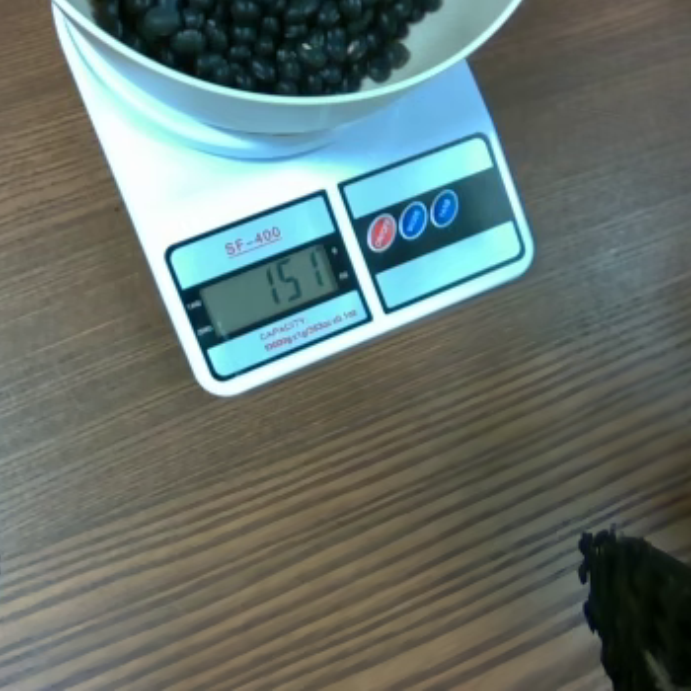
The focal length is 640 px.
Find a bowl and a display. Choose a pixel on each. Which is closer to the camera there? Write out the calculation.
Bowl: pixel (196, 97), depth ≈ 17.5 cm
Display: pixel (289, 283), depth ≈ 25.2 cm
Comparison: 17.5 < 25.2
Closer: bowl
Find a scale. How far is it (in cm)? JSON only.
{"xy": [324, 235], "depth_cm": 25.4}
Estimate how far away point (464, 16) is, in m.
0.209
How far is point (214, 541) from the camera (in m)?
0.259
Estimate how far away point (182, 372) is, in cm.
26.1
